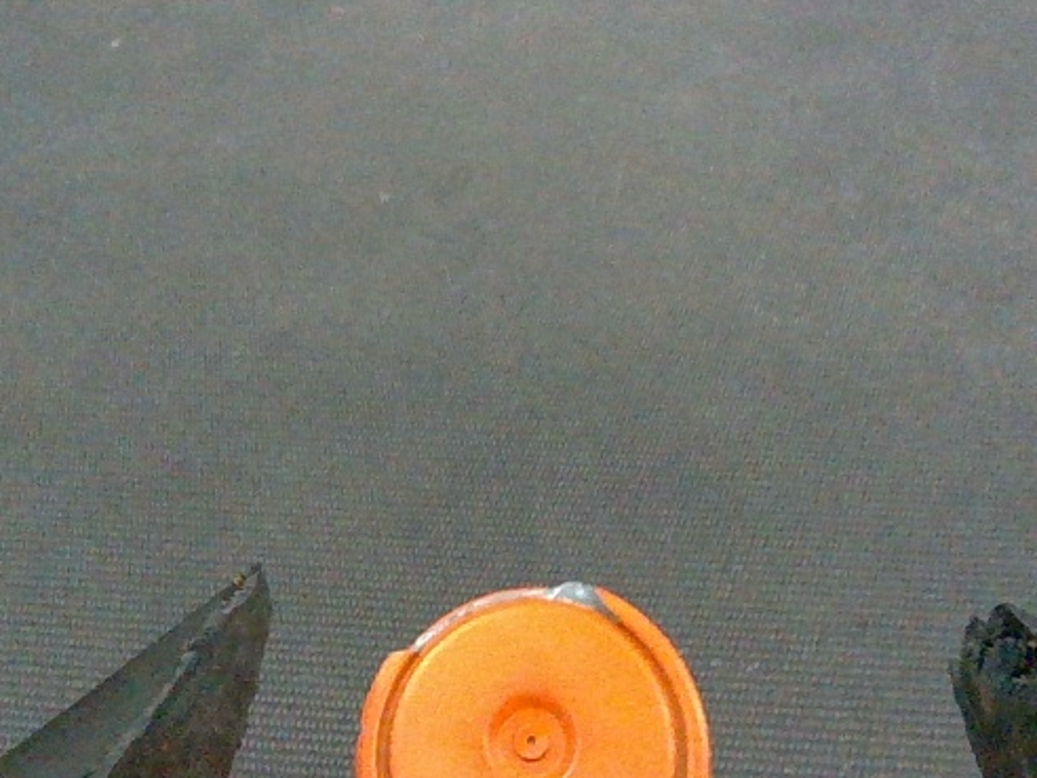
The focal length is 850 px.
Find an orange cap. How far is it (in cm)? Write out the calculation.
Pixel: (534, 755)
Edge pixels: (359, 742), (707, 742)
Size in the image = 707 - 359 = 348 px
Actual size ~ 4.4 cm
Depth = focal length * actual size / size in the image = 850 * 4.4 / 348 = 10.7 cm
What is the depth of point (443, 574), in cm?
21.7
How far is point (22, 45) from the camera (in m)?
0.41
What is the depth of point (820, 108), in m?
0.35
